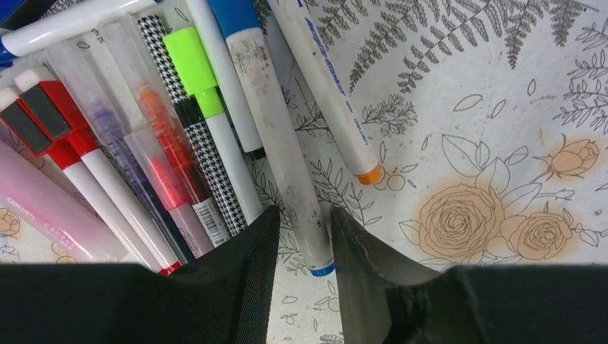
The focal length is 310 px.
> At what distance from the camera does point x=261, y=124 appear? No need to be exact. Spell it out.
Thirteen centimetres
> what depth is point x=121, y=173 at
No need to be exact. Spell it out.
Fifteen centimetres
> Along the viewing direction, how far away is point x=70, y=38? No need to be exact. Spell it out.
Thirteen centimetres
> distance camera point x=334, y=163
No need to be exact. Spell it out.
Fourteen centimetres
